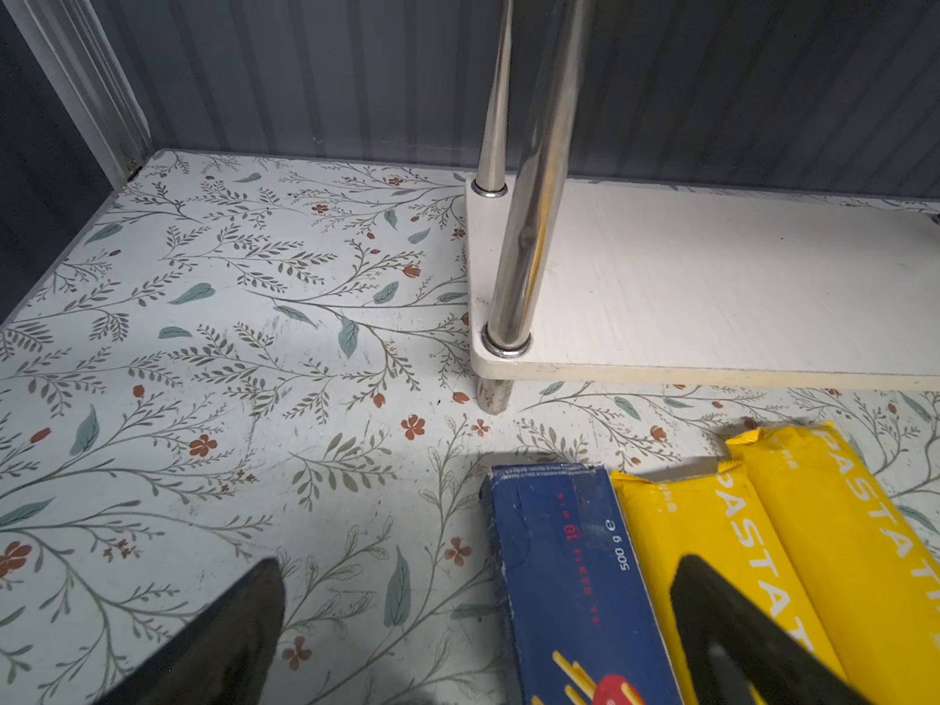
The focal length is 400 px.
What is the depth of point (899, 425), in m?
0.315
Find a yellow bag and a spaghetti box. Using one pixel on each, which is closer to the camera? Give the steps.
Yellow bag: at (914, 647), depth ≈ 19.2 cm
Spaghetti box: at (589, 647), depth ≈ 17.0 cm
Compare the depths: 17.0 < 19.2
Closer to the camera: spaghetti box
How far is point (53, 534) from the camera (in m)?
0.206
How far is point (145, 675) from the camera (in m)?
0.061
